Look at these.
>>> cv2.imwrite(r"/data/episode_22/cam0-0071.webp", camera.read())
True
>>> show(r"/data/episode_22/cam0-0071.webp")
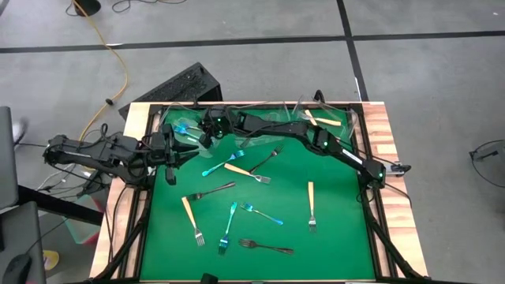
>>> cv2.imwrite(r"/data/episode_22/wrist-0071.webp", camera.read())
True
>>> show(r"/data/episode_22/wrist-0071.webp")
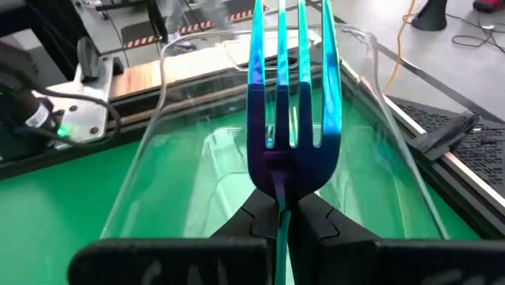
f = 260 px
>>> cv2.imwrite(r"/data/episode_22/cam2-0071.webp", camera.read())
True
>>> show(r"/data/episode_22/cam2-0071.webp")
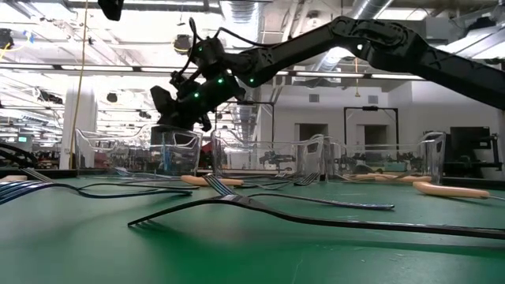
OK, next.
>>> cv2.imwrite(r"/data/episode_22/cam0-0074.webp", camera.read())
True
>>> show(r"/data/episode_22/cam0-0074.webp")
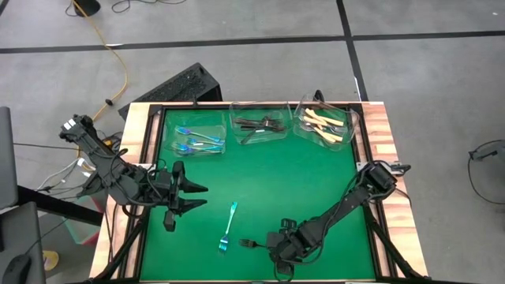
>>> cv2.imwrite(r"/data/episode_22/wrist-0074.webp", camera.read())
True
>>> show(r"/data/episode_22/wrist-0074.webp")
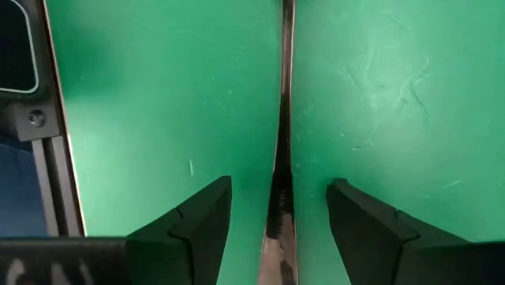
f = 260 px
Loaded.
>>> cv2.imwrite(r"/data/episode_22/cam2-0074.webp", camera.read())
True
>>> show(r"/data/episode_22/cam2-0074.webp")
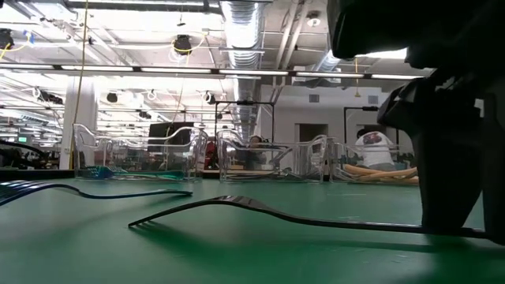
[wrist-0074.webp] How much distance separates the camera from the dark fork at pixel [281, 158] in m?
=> 0.105 m
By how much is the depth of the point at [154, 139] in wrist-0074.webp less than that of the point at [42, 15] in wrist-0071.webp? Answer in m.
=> 0.394 m
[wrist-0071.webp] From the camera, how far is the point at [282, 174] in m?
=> 0.076 m
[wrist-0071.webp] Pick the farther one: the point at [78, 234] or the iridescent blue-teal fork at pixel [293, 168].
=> the point at [78, 234]
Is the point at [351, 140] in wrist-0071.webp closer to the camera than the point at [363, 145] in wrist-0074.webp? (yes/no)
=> no
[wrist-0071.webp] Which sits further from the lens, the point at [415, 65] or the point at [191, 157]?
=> the point at [415, 65]
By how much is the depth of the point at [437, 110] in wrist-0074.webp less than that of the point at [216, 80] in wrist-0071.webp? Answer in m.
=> 0.236 m
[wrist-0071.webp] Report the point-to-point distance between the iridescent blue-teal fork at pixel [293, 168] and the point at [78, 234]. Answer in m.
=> 0.233 m
